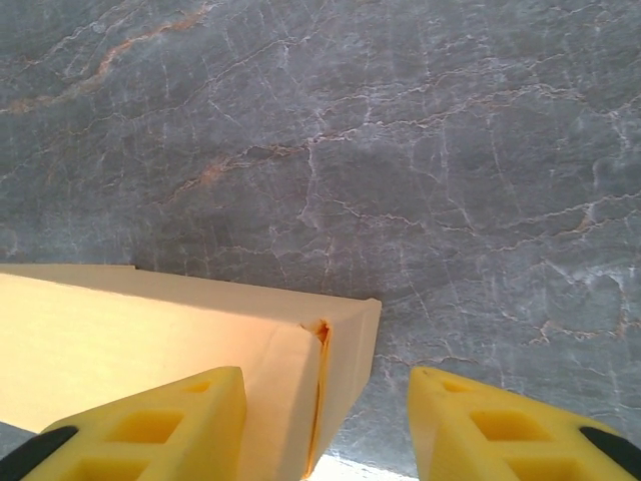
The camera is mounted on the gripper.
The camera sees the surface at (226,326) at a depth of 0.106 m.
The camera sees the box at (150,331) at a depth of 0.115 m.
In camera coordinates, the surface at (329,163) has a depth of 0.212 m.
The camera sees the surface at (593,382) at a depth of 0.173 m.
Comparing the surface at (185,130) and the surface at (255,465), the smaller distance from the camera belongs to the surface at (255,465).
